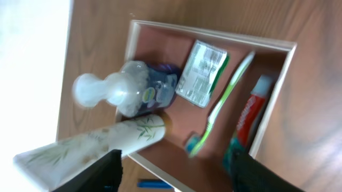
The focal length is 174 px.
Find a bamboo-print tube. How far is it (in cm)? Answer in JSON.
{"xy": [97, 148], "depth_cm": 19.1}
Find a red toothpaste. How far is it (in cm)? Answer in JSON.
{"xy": [251, 114], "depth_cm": 22.1}
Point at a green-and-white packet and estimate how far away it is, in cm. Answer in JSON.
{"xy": [202, 73], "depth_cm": 25.4}
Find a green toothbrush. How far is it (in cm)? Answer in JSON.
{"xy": [220, 103], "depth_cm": 25.9}
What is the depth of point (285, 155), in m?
0.232
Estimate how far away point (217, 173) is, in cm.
27.1
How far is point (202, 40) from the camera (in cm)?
24.6
